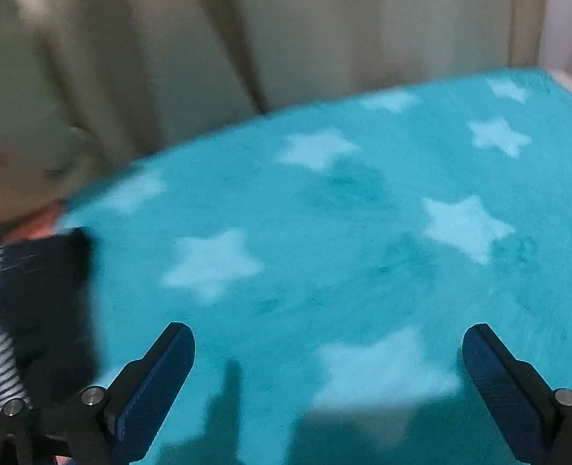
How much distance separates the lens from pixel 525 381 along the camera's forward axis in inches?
2.47

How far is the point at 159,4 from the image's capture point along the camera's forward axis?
195mm

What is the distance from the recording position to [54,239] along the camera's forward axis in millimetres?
202

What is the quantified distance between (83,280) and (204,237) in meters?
0.097

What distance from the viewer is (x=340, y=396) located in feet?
0.422

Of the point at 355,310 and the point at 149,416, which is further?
the point at 355,310

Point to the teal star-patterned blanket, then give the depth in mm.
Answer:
[388, 236], 180 mm

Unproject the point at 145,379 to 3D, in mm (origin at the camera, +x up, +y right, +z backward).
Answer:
(-39, -39, -79)

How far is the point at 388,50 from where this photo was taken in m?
0.283

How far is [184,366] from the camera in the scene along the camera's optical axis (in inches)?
4.06

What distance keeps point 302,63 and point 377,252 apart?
0.196 m

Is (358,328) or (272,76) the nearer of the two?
(358,328)

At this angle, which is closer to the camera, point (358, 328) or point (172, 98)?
point (358, 328)

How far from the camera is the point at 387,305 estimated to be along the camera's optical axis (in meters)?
0.153

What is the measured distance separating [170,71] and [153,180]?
0.093 metres

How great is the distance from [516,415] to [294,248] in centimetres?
14.4

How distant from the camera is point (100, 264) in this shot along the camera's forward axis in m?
0.213

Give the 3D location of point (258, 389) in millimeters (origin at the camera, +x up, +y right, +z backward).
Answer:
(-71, -14, -139)
